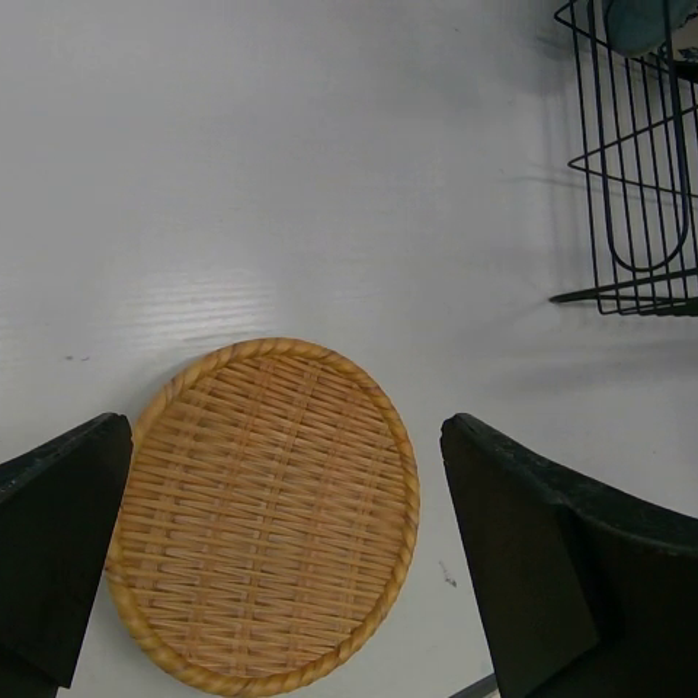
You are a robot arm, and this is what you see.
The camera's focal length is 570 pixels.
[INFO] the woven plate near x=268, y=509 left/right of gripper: left
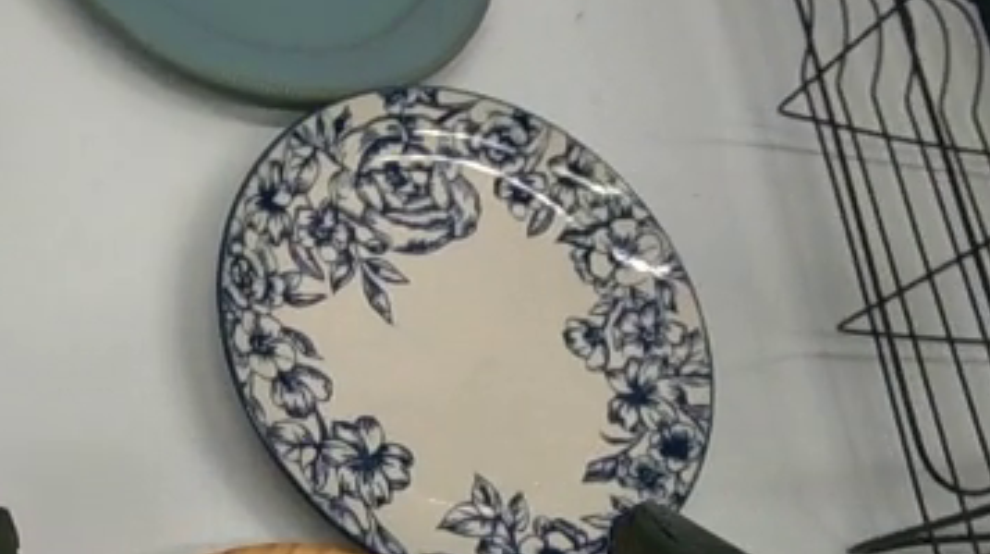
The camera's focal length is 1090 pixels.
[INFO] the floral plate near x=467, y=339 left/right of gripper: right
